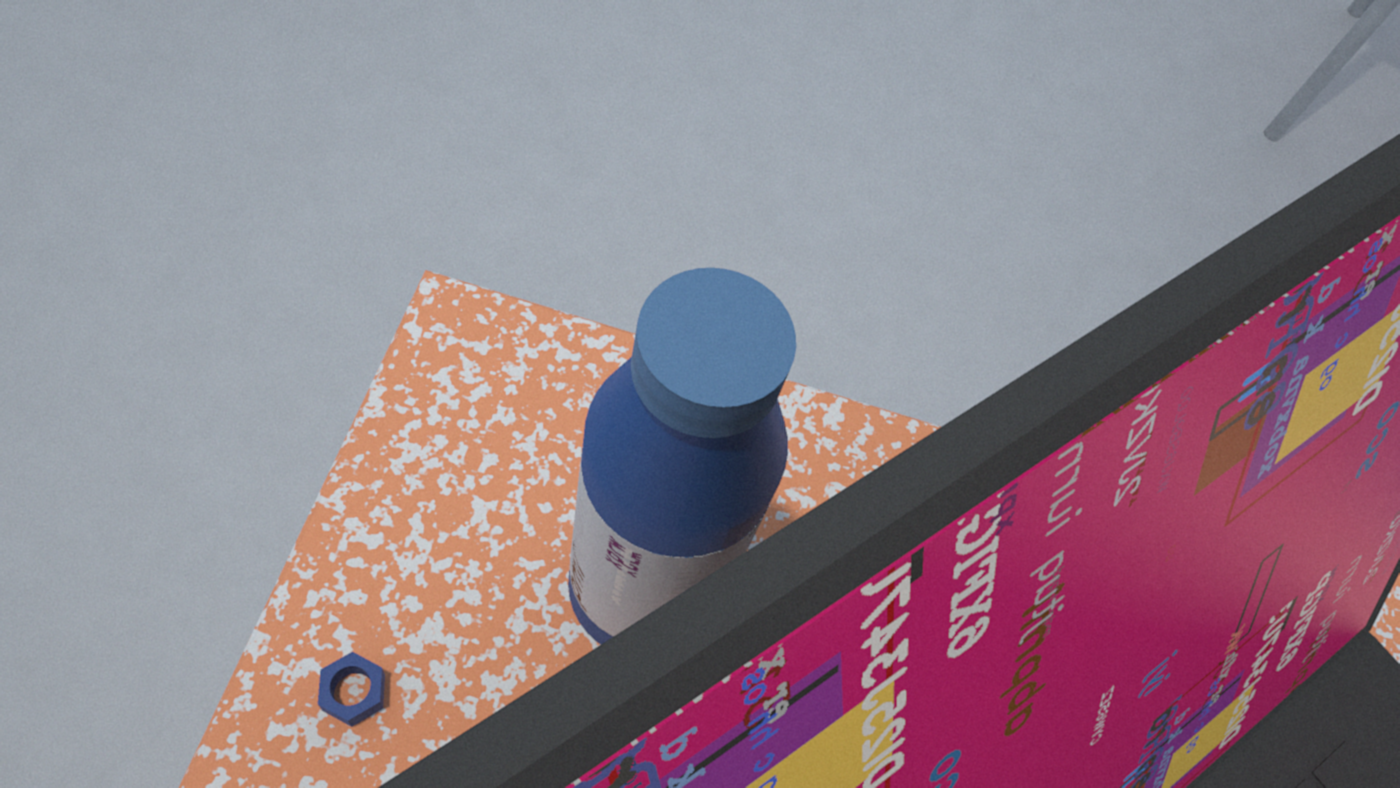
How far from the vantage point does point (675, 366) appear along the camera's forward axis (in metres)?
0.207

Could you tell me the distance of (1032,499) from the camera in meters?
0.157

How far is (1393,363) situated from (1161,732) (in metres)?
0.099

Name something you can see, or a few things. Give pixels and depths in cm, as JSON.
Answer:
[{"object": "nut", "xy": [338, 674], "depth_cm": 30.8}]

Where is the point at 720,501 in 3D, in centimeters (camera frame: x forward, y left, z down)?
(23.4, -0.4, 2.2)

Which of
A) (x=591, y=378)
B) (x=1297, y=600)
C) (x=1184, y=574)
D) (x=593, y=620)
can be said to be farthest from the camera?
(x=591, y=378)

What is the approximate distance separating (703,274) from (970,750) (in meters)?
0.098

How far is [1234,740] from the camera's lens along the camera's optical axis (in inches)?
12.44

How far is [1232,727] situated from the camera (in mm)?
306

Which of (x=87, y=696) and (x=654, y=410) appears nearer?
(x=654, y=410)

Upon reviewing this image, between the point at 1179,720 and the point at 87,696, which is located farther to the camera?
the point at 87,696

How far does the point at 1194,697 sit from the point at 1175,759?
1.19 inches

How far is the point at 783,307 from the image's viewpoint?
216mm

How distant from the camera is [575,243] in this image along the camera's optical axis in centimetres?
153.1

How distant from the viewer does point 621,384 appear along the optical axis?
0.232 meters

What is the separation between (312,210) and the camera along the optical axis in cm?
149.9

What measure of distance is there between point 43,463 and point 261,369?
255 millimetres

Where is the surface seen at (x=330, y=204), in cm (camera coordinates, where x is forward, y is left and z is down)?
(150.7, 48.9, -25.1)
